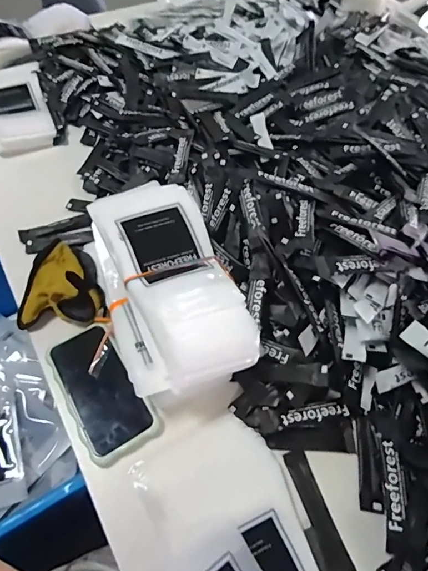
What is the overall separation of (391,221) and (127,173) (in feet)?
1.271

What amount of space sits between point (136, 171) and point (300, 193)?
0.834ft

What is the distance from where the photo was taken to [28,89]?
75.6cm

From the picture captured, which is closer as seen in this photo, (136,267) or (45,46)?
(136,267)

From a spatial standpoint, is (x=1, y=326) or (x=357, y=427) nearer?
(x=357, y=427)

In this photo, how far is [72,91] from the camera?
29.38 inches

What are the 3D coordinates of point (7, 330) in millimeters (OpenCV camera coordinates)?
(-397, 86, 755)

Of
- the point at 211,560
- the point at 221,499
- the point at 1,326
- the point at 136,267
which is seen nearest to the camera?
the point at 211,560

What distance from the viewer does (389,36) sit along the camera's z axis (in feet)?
2.571

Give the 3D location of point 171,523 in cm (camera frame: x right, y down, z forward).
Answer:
(-4.0, 22.6, 38.3)

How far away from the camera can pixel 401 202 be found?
21.12 inches

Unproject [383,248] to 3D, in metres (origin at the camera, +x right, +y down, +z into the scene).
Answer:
(0.184, -0.041, 0.439)

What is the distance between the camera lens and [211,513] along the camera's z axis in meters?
0.393

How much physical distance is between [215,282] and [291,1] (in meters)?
0.758

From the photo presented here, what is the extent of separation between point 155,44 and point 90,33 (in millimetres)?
158

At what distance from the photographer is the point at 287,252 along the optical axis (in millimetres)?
493

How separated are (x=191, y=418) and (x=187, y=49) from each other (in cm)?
71.0

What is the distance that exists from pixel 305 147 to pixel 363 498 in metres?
0.496

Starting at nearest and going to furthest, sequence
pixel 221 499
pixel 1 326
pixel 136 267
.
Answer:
pixel 221 499
pixel 136 267
pixel 1 326

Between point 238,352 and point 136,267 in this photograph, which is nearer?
point 238,352

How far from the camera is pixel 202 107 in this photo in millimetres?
711

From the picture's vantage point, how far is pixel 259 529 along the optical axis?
1.267 ft

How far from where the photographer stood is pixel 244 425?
0.443 m
